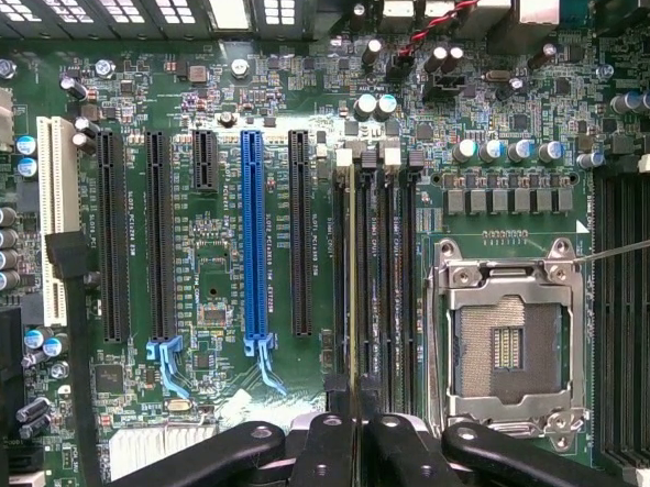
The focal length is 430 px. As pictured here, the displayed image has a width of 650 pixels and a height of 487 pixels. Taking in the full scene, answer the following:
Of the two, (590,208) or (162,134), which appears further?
(590,208)

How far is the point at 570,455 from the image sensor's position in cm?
20.5

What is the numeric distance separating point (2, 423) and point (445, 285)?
0.197 meters

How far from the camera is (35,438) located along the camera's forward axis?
0.187 m

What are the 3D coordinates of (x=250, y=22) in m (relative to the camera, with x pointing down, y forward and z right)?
(-0.092, 0.181, -0.031)

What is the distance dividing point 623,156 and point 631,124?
1.6 cm

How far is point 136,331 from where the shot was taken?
0.191m

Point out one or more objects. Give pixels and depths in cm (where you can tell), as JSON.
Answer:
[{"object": "ram", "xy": [352, 281]}, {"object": "open processor socket", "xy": [507, 343], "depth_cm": 20.0}]

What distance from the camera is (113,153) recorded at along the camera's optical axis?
0.184 meters

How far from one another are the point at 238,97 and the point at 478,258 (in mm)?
132

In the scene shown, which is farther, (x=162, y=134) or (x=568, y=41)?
(x=568, y=41)

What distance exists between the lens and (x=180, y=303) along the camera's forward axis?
0.629ft

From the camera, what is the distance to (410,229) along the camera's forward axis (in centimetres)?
19.8

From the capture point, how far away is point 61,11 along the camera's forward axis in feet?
0.550

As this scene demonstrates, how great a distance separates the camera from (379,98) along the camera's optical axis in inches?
7.82

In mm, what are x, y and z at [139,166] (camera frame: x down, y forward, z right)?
(-34, 191, -82)

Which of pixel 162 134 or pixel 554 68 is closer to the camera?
pixel 162 134

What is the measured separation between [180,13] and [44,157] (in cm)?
8.0
